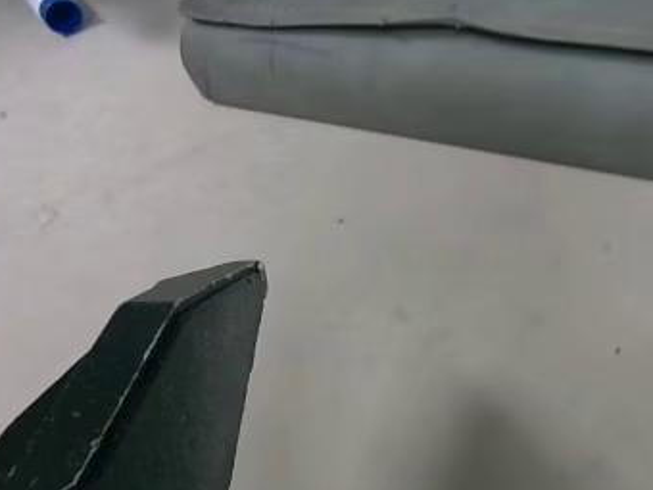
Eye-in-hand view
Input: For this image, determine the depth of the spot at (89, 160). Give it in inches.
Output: 8.6 inches.
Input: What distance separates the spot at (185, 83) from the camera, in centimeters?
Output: 23.7 centimeters.
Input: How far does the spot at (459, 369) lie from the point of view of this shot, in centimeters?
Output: 13.9 centimeters.
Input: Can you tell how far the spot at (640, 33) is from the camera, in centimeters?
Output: 14.1 centimeters.
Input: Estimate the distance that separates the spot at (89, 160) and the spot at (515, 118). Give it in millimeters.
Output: 120 millimeters.
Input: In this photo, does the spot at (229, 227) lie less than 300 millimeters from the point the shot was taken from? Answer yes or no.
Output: Yes.
